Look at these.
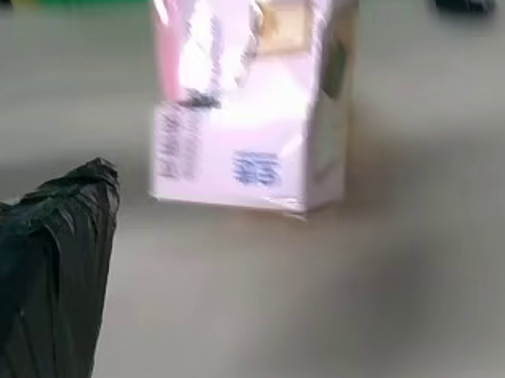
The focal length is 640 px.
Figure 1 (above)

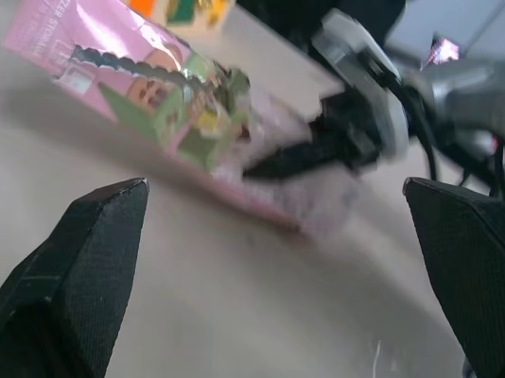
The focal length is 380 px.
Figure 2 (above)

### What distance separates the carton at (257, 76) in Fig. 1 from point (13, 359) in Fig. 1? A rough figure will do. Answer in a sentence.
The carton at (257, 76) in Fig. 1 and point (13, 359) in Fig. 1 sit about 20 centimetres from each other.

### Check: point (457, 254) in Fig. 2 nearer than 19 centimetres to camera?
yes

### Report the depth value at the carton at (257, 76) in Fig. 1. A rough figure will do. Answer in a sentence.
Measured from the camera, the carton at (257, 76) in Fig. 1 is 25 centimetres away.

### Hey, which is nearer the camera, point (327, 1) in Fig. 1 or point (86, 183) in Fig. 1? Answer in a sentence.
For point (327, 1) in Fig. 1 versus point (86, 183) in Fig. 1, closer to the camera is point (86, 183) in Fig. 1.

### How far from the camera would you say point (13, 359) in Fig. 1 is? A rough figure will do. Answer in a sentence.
The camera sees point (13, 359) in Fig. 1 at a depth of 6 centimetres.

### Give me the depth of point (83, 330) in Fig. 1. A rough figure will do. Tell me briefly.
Point (83, 330) in Fig. 1 sits 9 centimetres from the camera.

